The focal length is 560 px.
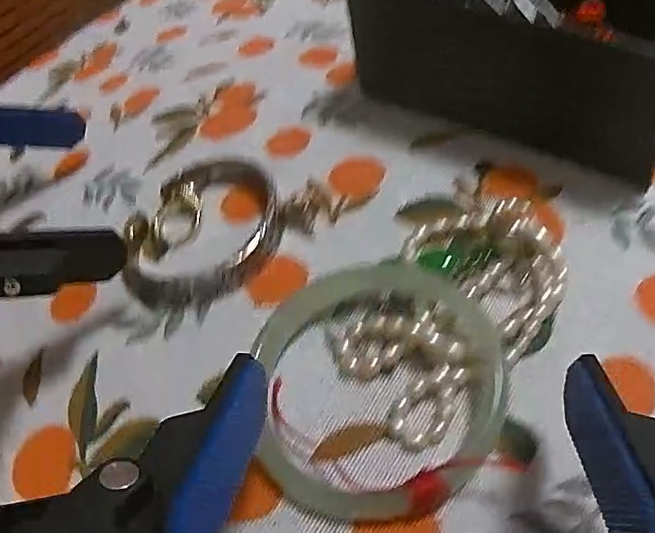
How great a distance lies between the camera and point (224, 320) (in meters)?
0.18

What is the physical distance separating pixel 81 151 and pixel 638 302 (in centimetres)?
25.2

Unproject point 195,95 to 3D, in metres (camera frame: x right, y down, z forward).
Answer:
(-0.068, -0.084, 0.264)

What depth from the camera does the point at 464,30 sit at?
0.573 feet

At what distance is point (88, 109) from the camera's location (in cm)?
28.1

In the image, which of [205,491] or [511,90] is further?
[511,90]

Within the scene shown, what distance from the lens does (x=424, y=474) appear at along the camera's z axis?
132 millimetres

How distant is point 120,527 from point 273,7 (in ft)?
1.04

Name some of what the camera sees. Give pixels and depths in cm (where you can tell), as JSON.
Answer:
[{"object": "green stone", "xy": [440, 261], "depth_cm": 17.0}, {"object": "red cord", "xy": [435, 480]}, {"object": "pale green jade bangle", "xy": [379, 392]}]

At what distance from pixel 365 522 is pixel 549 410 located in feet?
0.18

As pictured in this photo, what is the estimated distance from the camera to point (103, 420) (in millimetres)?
160

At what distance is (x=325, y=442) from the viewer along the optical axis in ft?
0.47

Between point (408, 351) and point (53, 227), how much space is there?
164 millimetres

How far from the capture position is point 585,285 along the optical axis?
0.16 meters

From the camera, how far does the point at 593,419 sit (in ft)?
0.31

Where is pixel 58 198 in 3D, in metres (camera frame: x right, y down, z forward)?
(-0.126, -0.029, 0.235)

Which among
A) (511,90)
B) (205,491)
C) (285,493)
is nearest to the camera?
(205,491)

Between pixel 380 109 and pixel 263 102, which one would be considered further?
pixel 263 102
